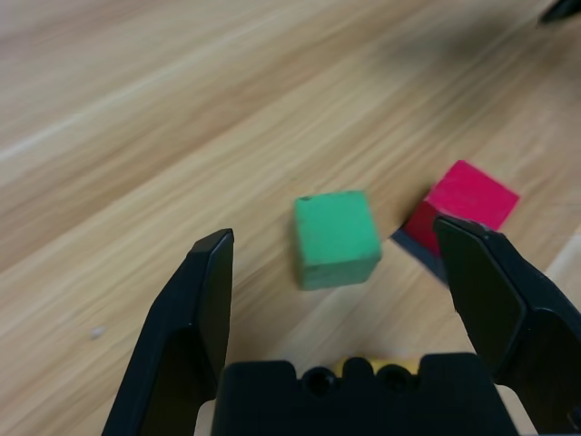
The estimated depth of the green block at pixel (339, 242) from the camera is 18.3 centimeters.
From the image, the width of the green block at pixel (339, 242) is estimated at 4.2 centimeters.
